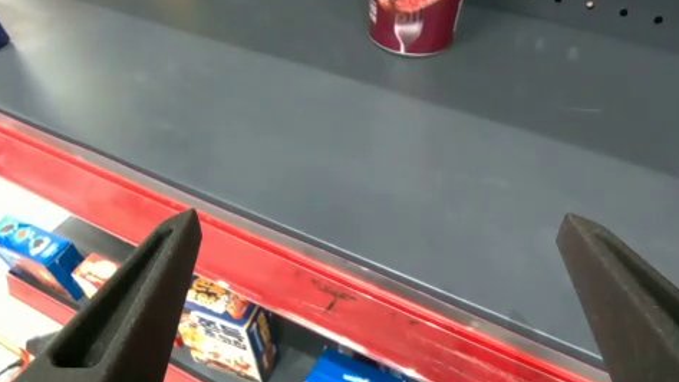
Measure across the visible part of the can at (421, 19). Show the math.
Physical size: about 6.9 cm
Opposite edges: (371, 19), (457, 19)
Size in the image = 457 - 371 = 86 px
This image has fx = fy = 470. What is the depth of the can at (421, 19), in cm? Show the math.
Depth = focal length * physical size / size in the image = 470 * 6.9 / 86 = 37.7 cm
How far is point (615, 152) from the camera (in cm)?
31.9
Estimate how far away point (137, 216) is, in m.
0.301
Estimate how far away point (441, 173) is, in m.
0.298
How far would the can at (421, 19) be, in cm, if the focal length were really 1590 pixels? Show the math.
Depth = focal length * physical size / size in the image = 1590 * 6.9 / 86 = 127.6 cm
